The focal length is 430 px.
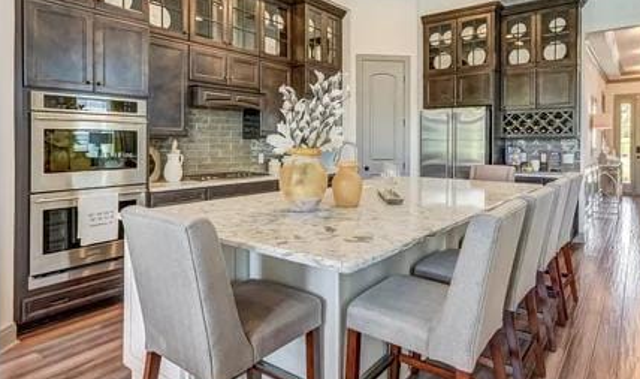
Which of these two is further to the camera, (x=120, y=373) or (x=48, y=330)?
(x=48, y=330)

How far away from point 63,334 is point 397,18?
5064 mm

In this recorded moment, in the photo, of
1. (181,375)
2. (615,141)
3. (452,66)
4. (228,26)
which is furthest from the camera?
(615,141)

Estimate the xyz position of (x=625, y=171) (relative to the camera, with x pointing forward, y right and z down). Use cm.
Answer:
(1000, 740, -44)

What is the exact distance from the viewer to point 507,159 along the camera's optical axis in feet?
18.7

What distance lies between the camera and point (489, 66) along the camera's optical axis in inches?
203

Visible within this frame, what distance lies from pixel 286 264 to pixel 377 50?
14.7ft

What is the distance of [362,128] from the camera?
5.70 metres

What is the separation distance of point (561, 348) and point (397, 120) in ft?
12.2

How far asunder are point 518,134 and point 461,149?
72 cm

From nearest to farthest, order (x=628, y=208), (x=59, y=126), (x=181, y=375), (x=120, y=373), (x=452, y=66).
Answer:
(x=181, y=375), (x=120, y=373), (x=59, y=126), (x=452, y=66), (x=628, y=208)

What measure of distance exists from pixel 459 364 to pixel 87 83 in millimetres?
2914

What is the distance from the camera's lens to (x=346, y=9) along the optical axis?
5.50 m

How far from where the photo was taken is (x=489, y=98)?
5204 mm

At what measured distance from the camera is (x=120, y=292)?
3.40 meters

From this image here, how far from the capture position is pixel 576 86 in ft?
15.6

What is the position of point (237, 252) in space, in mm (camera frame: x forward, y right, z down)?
(2065, -379, 286)

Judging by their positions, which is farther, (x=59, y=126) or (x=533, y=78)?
(x=533, y=78)

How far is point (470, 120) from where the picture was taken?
5372mm

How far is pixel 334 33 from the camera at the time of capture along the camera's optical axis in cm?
543

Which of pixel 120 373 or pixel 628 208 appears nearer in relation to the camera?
pixel 120 373

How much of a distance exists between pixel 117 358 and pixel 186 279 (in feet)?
5.31

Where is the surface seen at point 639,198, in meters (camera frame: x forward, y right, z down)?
(9.31, 7.17, 0.20)
